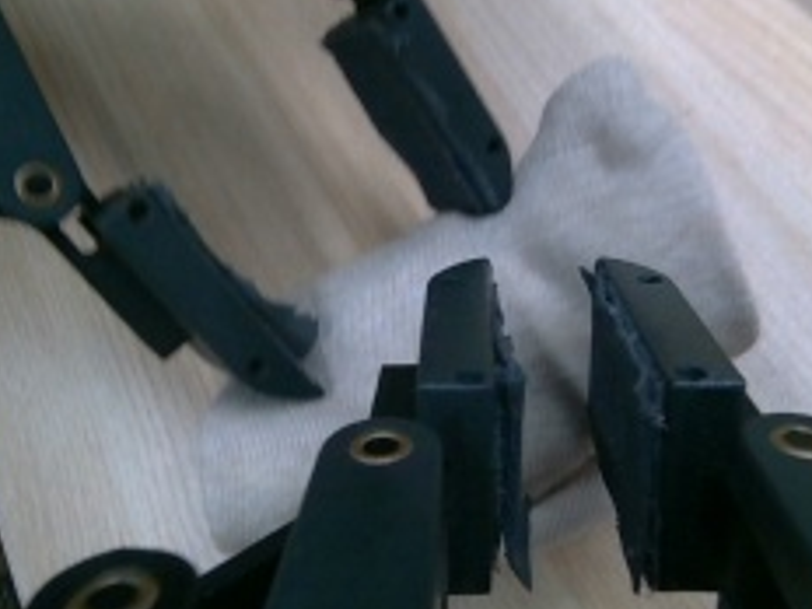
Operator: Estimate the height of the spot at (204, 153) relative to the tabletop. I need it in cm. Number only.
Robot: 0.0
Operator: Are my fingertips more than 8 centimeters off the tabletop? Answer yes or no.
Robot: No.
